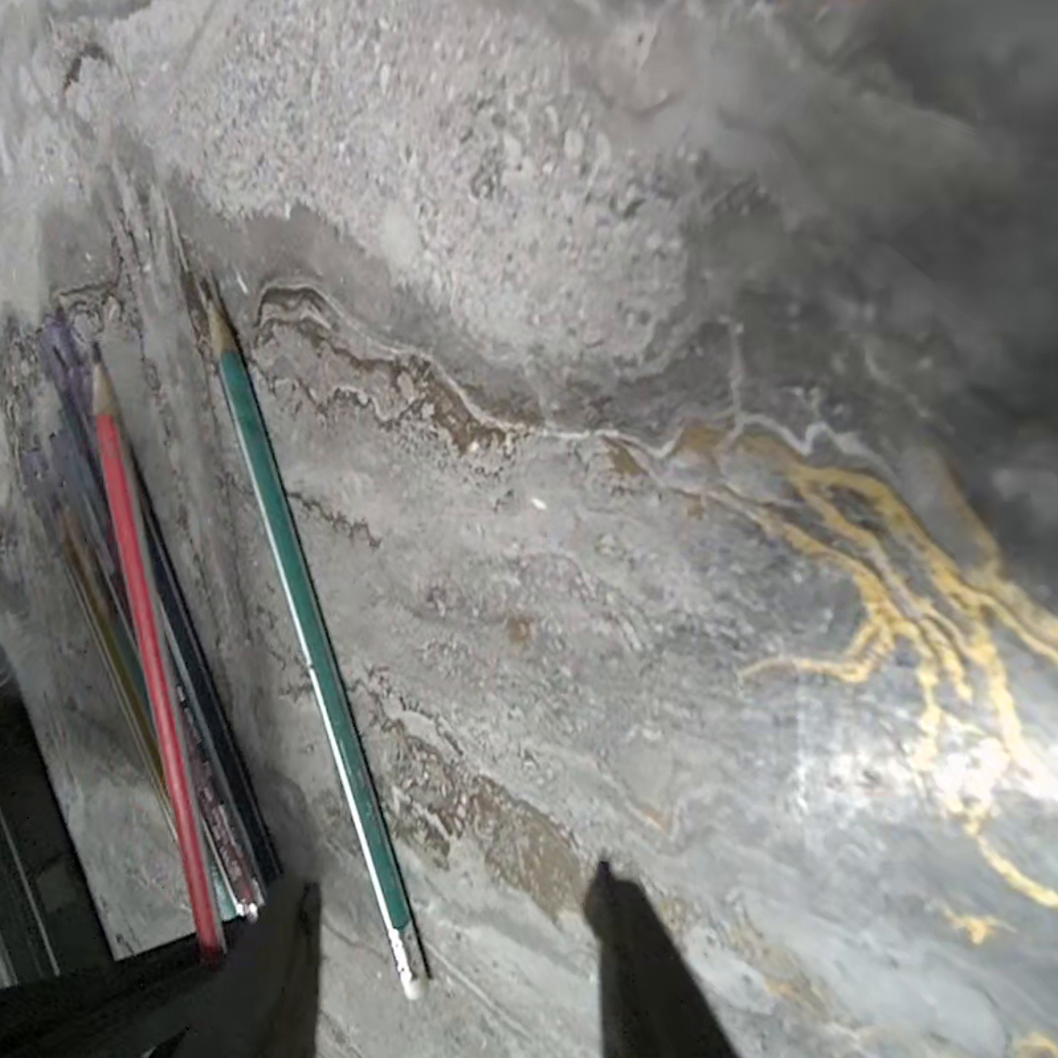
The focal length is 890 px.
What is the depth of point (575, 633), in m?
0.162
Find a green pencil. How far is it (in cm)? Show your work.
Position in the image: (223, 334)
Edges: (209, 292), (420, 991)
Apparent span = sqrt((420 - 209)^2 + (991 - 292)^2) = 730 px
Actual span ≈ 18.2 cm
Distance = focal length * actual span / apparent span = 890 * 18.2 / 730 = 22.2 cm
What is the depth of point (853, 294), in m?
0.107
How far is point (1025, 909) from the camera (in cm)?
11.1
